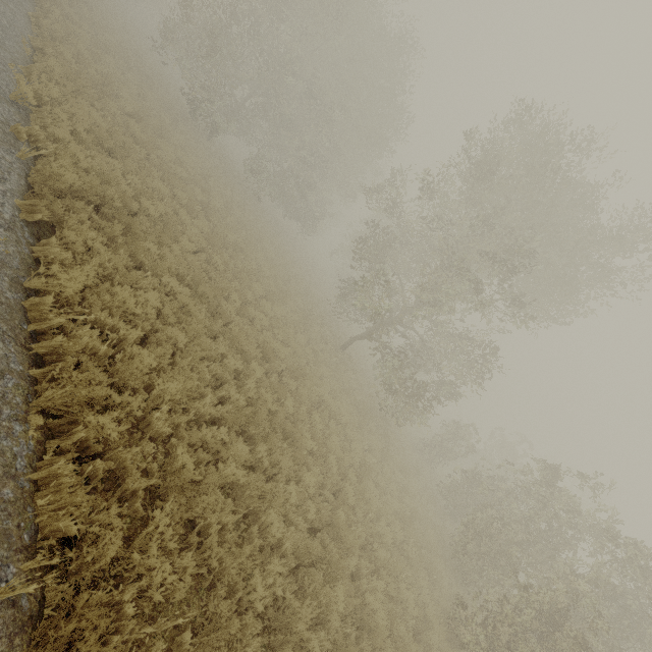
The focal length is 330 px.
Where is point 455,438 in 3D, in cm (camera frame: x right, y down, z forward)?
(873, 756, 2191)

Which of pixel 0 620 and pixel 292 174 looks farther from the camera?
pixel 292 174

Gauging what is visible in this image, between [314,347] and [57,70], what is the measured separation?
1302 cm

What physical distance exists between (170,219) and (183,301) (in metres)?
4.27

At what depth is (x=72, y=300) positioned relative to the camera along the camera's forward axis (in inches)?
210

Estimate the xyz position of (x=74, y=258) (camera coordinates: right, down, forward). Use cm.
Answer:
(-482, -130, 625)

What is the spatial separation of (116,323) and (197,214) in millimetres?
8365

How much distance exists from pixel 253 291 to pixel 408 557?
11.2m

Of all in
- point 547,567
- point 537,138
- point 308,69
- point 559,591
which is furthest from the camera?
point 308,69

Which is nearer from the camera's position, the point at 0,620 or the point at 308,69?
the point at 0,620

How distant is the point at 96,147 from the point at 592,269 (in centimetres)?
2186

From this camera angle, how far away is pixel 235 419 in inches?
281

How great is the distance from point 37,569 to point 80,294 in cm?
386

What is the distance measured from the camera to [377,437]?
15.6 meters

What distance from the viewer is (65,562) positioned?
11.0ft

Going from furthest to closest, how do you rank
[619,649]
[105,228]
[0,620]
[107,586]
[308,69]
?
[308,69], [619,649], [105,228], [107,586], [0,620]

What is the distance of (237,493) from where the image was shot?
613 centimetres

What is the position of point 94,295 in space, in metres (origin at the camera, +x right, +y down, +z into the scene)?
(-4.28, -0.56, 6.02)

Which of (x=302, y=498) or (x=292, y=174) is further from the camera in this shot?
(x=292, y=174)

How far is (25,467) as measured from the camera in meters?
3.44

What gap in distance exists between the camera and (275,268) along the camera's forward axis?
63.5 feet

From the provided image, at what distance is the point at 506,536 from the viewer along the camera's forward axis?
1333 cm
